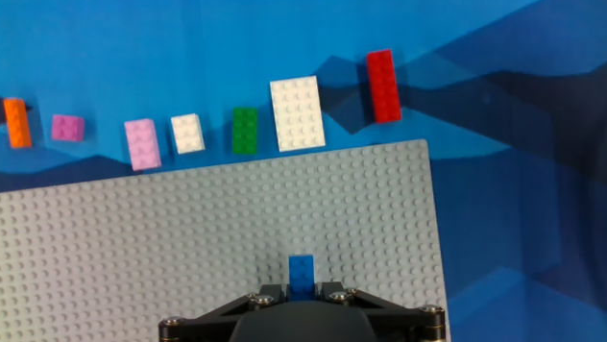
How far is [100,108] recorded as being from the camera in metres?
0.266

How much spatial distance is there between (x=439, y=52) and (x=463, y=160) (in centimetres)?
6.7

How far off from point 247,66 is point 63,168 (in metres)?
0.128

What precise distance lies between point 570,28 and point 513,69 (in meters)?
0.043

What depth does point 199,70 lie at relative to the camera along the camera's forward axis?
26.4 centimetres

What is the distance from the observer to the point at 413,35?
262mm

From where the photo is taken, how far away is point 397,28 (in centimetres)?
26.2

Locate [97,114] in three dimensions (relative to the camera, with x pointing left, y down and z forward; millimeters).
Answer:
(125, -34, 266)

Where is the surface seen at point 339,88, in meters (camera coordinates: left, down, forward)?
(-0.022, -0.050, 0.264)

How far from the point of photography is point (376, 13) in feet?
0.858

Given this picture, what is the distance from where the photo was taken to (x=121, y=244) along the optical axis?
263mm

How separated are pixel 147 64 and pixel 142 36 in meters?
0.016

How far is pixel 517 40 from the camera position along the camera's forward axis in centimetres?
26.2

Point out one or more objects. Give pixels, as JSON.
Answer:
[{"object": "small blue Lego block", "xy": [303, 272]}]

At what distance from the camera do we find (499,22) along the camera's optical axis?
0.858 ft
